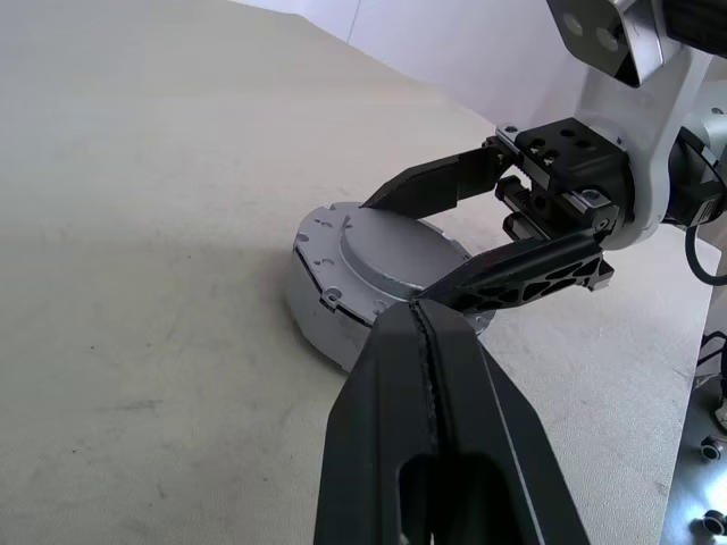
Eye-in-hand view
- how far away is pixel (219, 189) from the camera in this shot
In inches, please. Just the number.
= 11.0
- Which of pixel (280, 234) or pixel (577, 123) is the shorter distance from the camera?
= pixel (577, 123)
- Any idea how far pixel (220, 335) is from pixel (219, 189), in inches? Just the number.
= 4.7
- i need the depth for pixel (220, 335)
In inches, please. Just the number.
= 7.7
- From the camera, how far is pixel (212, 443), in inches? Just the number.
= 6.2
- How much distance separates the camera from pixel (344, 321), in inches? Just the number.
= 6.8
